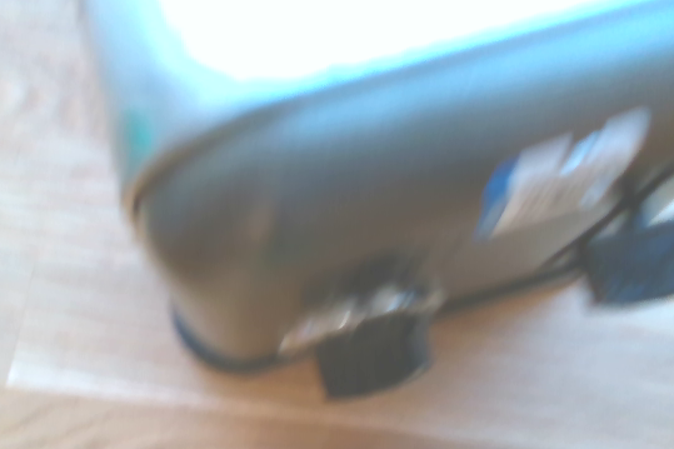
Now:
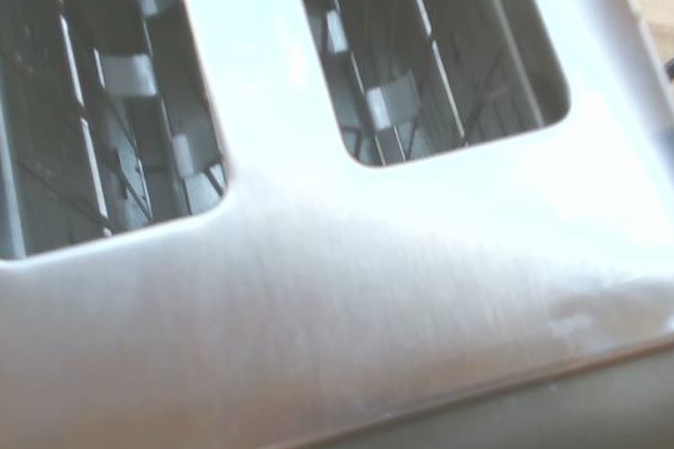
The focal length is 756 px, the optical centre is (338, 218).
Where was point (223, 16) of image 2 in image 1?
out of view
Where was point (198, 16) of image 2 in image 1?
out of view
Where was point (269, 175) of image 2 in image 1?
out of view
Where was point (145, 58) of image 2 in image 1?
out of view
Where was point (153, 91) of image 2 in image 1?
out of view
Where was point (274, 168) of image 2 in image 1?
out of view
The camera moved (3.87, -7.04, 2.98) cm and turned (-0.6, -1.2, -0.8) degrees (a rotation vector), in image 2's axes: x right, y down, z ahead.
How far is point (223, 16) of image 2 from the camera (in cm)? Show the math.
Same point in image 1: out of view, so can't triangulate
Depth: about 12.3 cm
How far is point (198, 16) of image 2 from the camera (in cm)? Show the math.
Same point in image 1: out of view, so can't triangulate
Depth: about 12.3 cm
